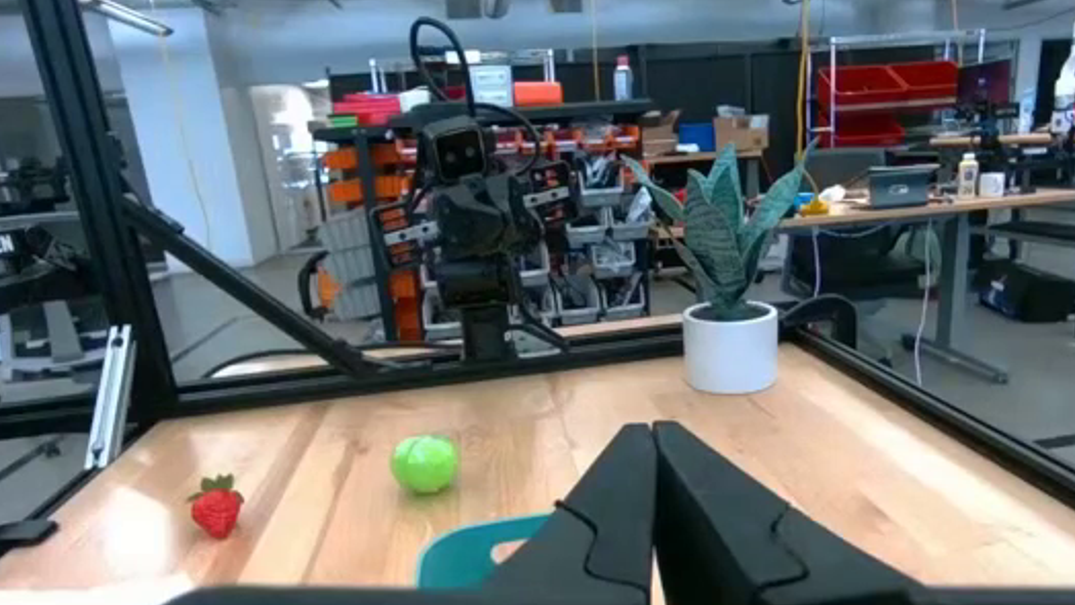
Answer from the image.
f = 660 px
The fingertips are 212 mm off the table.
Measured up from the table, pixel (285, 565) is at 0 mm.
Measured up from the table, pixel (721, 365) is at 25 mm.
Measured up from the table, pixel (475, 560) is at 48 mm.
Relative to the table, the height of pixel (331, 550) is 0 mm.
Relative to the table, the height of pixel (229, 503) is 20 mm.
